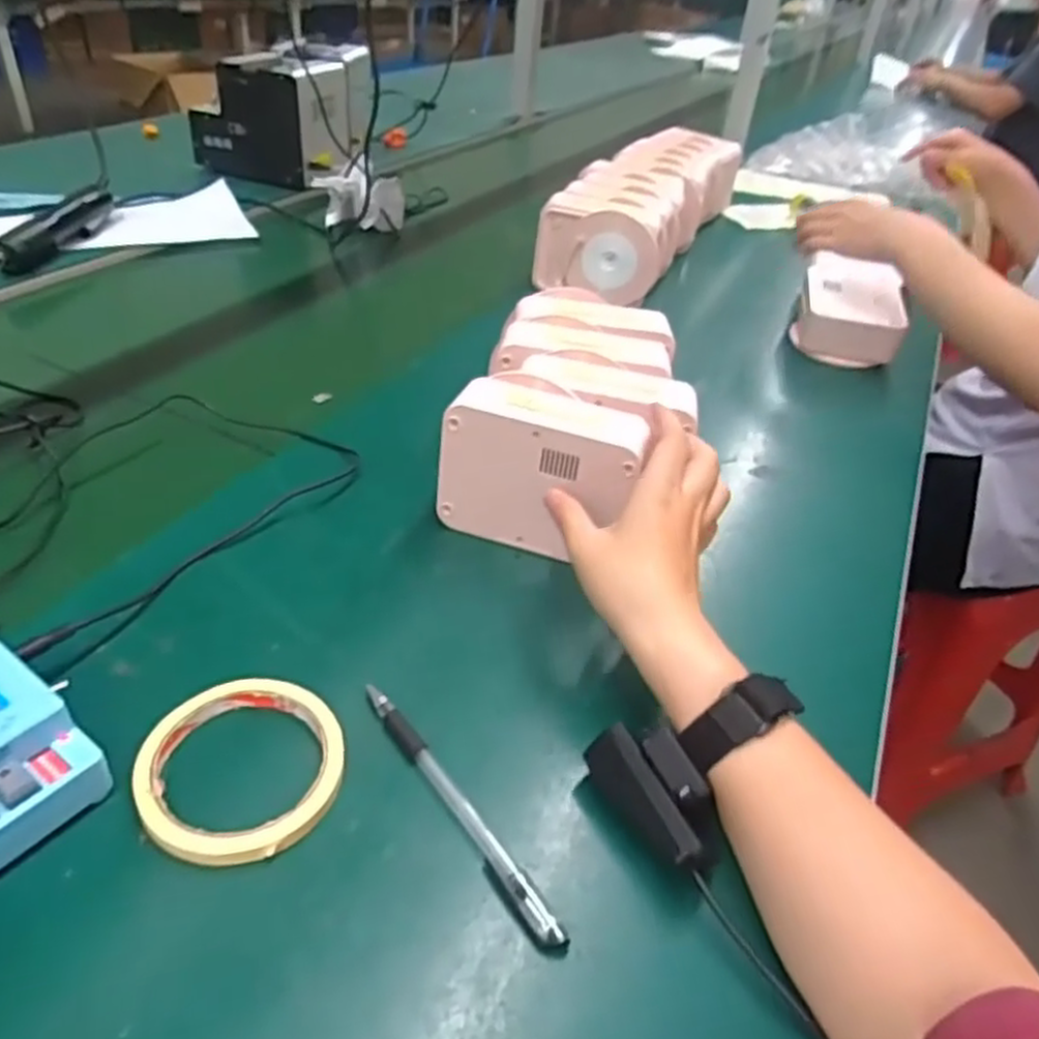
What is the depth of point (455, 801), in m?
0.365
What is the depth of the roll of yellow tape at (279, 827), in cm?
36.8
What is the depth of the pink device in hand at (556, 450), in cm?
51.2
